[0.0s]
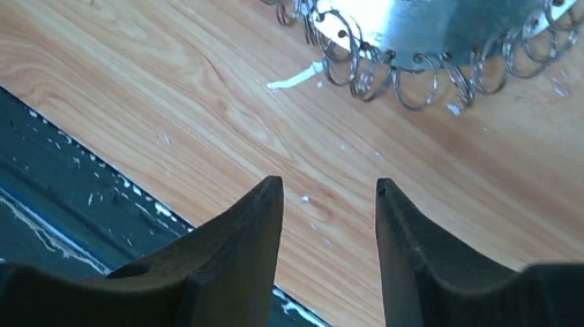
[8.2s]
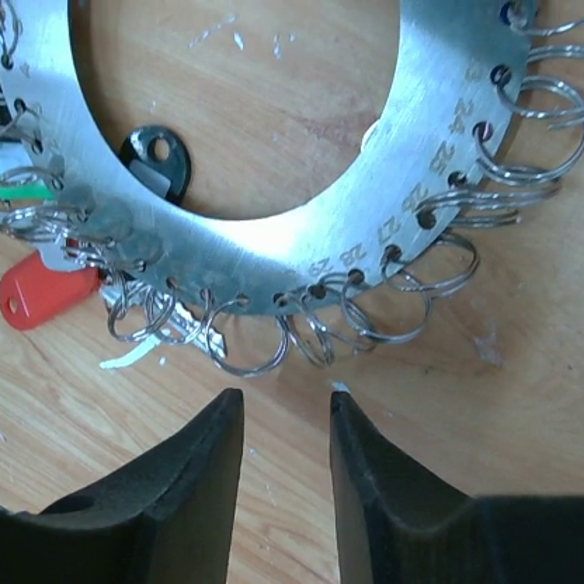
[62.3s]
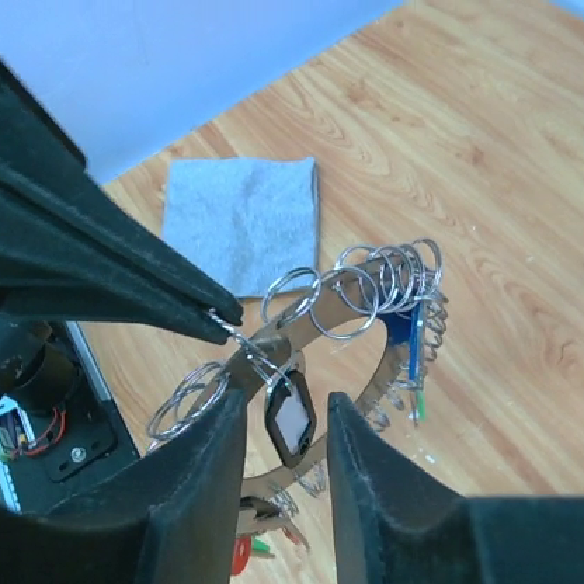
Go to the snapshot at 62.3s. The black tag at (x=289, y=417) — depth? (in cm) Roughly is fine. 17 cm
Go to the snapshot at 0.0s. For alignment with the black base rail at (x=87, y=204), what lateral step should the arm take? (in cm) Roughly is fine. left 15 cm
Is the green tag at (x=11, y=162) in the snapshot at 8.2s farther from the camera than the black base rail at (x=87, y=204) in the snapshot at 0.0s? nope
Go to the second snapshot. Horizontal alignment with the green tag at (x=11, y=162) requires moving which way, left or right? left
